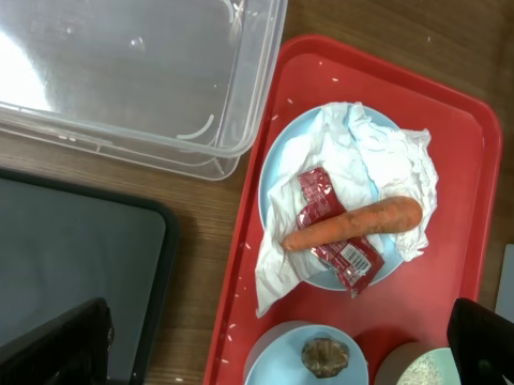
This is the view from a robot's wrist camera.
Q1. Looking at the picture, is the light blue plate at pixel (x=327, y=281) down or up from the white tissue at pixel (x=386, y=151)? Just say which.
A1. Down

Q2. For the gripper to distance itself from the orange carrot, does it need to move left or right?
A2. Left

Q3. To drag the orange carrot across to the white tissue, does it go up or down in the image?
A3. Up

